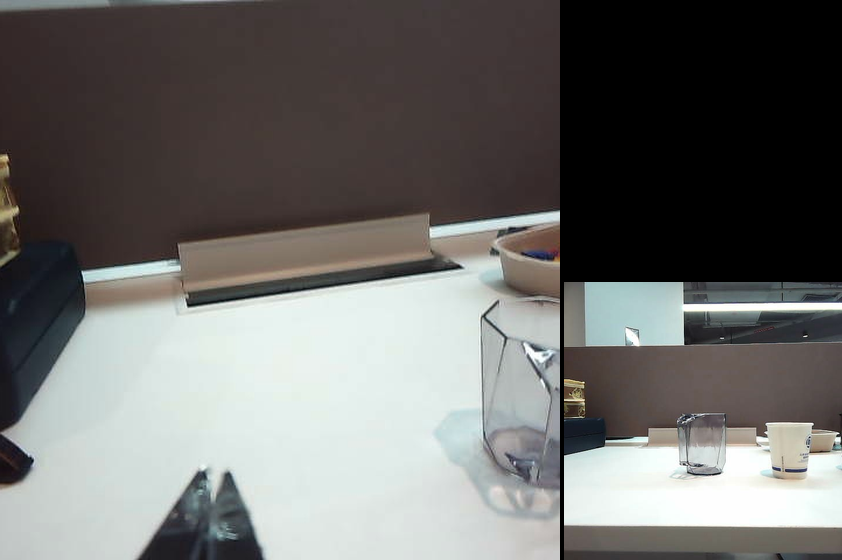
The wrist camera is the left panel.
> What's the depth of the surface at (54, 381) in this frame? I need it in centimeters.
49.5 centimeters
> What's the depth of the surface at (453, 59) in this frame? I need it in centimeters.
73.4 centimeters
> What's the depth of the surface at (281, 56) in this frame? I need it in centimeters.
67.8 centimeters
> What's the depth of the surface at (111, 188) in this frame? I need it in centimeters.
69.0 centimeters
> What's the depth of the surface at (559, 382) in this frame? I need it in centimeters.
29.3 centimeters
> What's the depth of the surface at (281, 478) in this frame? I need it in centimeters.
36.2 centimeters
